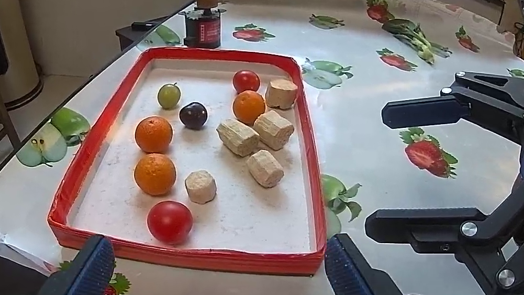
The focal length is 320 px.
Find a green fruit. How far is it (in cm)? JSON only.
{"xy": [169, 95], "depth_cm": 35.6}
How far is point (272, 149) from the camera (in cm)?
31.7
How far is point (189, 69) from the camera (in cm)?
43.7
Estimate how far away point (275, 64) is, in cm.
42.2
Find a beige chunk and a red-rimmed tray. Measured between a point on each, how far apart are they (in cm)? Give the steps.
Beige chunk: pixel (265, 168), depth ≈ 26.7 cm
Red-rimmed tray: pixel (256, 229), depth ≈ 24.6 cm
Offset in the image plane ≈ 4.8 cm
Depth offset = 26.7 - 24.6 = 2.1 cm
Total distance = sqrt(offset in the image plane^2 + depth offset^2) = sqrt(4.8^2 + 2.1^2) = 5.2 cm
